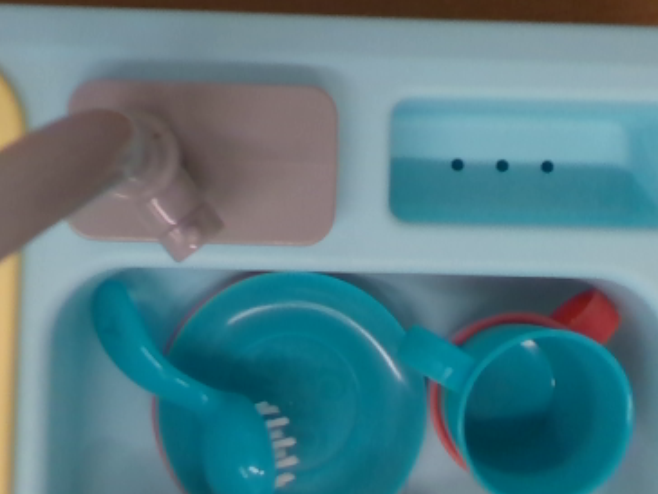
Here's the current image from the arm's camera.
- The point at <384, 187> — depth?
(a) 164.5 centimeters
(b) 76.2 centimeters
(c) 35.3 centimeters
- c
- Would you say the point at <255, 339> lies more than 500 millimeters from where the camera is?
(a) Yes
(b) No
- b
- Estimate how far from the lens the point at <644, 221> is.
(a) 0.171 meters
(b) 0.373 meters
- b
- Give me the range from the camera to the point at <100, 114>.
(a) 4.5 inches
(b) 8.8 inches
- b
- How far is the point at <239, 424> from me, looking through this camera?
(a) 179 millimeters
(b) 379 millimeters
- b
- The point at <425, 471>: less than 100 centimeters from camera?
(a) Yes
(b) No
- a
